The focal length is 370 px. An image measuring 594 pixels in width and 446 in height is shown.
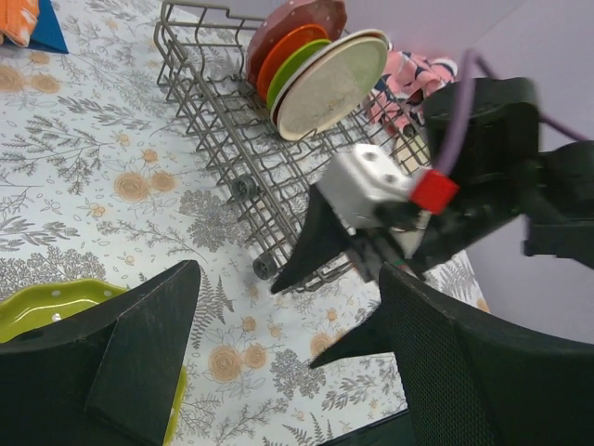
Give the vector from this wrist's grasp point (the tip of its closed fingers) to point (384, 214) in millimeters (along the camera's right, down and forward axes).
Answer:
(53, -25, 49)

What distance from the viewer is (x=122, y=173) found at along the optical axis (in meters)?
0.441

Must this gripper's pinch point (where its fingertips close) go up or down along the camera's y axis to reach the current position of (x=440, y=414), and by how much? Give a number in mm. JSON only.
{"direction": "down", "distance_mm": 28}

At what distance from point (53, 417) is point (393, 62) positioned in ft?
2.913

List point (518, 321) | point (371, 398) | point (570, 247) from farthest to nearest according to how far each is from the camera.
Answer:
point (518, 321) > point (371, 398) > point (570, 247)

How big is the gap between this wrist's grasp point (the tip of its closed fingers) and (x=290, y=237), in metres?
0.302

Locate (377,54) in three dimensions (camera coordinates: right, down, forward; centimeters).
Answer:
(13.6, -26.6, 56.0)

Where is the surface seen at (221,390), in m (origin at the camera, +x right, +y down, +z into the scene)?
(-0.076, 0.182, 0.401)

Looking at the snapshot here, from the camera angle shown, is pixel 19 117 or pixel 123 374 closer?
pixel 123 374

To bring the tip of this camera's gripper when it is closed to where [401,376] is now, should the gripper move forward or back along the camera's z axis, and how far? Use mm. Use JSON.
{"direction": "back", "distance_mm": 30}

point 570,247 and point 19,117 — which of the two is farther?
point 19,117

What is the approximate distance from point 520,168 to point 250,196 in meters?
0.278

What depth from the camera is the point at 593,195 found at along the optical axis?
23.1 centimetres

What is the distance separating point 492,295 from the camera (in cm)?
82.8

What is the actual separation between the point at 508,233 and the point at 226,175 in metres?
0.650

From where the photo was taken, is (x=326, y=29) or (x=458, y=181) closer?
(x=458, y=181)

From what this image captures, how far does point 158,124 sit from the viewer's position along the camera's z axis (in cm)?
50.1

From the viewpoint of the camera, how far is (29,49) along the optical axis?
17.29 inches

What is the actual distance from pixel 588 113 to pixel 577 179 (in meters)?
0.638

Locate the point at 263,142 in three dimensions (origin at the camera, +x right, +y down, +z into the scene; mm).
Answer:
(-44, -138, 601)

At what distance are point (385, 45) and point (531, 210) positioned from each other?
1.306 feet

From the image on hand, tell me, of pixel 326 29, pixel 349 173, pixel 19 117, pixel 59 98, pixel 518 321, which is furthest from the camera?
pixel 518 321

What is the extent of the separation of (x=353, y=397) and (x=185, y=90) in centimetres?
46.9

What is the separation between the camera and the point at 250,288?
0.476 metres

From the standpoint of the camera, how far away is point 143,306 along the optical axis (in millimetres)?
97

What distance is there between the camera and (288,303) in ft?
1.641

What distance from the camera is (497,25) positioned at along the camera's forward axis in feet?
2.784
